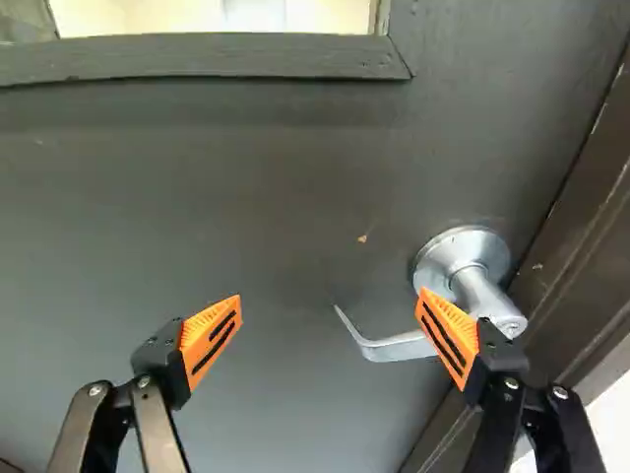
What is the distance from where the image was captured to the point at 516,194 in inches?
7.42

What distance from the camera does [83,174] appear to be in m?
0.173

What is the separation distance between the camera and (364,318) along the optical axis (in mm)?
259

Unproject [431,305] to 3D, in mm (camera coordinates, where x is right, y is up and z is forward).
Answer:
(73, -39, 158)

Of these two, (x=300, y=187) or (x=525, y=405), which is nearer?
(x=525, y=405)

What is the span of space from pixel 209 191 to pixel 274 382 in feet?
0.866

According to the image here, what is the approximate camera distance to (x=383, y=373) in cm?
31.6

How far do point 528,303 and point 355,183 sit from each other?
196mm

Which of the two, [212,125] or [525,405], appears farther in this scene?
[212,125]

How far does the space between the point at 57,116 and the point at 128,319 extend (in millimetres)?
195

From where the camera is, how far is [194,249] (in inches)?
8.21

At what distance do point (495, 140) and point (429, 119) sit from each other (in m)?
0.053

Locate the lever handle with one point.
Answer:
(395, 347)

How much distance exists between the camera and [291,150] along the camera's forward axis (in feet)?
0.554

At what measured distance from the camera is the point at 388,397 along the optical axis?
1.145 feet

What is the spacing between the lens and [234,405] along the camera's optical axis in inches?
13.43

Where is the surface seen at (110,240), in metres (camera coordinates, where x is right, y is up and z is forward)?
(-0.185, 0.006, 0.202)
